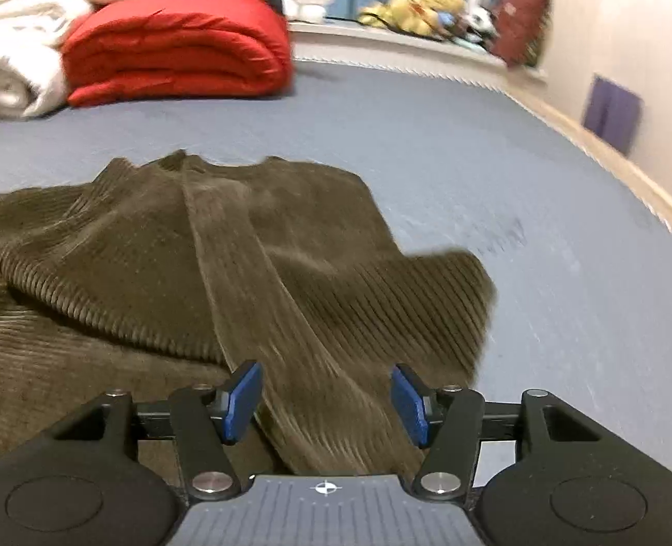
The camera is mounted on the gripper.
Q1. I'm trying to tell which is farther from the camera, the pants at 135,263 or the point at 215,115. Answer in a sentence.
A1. The point at 215,115 is deeper.

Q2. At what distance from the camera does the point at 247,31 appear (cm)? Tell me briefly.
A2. Roughly 68.2 cm.

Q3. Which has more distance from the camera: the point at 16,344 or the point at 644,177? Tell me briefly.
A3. The point at 644,177.

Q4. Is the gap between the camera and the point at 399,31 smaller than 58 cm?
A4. No

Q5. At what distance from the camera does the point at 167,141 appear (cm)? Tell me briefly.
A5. Around 51.4 cm.

